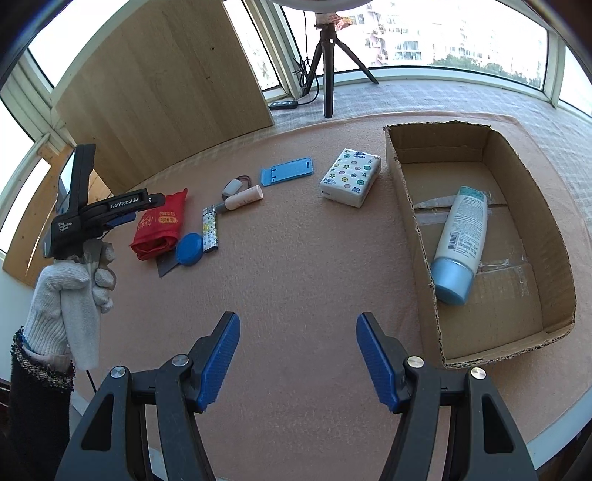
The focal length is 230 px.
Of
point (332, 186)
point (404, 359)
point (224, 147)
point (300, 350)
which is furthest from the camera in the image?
point (224, 147)

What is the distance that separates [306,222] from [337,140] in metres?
0.162

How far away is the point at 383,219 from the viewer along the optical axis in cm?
24.4

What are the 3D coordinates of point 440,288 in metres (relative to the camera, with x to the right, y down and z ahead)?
(0.121, 0.027, 0.165)

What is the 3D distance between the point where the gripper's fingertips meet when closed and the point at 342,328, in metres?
0.095

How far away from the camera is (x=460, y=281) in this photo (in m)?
0.159

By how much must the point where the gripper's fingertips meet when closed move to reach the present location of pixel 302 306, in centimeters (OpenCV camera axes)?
(0.5, 1.4, 10.0)

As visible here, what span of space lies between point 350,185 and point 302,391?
0.726ft

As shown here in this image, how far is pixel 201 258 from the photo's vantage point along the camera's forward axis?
0.300 m

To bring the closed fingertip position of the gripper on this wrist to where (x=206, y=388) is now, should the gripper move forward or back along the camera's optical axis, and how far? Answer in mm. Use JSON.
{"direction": "back", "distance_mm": 66}

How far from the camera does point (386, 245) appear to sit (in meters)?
0.230

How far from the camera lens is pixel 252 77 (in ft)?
1.052

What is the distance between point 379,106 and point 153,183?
54.2 centimetres

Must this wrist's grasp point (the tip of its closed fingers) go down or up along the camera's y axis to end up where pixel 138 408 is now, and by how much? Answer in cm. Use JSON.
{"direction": "down", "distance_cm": 1.7}

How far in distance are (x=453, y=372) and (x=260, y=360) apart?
191 mm

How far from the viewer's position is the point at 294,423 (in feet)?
0.581

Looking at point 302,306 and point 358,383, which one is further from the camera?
point 302,306

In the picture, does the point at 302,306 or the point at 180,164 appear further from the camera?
the point at 180,164

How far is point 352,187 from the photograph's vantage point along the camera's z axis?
0.794ft

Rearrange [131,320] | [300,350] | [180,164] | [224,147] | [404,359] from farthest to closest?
[180,164] → [224,147] → [131,320] → [300,350] → [404,359]

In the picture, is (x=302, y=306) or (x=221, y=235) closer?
(x=302, y=306)

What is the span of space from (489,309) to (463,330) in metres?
0.038

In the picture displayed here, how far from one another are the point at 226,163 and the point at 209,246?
187 mm

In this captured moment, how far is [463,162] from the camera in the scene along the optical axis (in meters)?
0.236

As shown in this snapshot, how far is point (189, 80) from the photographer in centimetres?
30.9

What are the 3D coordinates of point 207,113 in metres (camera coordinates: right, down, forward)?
(-0.185, -0.294, 0.375)

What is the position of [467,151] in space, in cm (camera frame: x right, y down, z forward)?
(23.2, -14.4, 22.1)
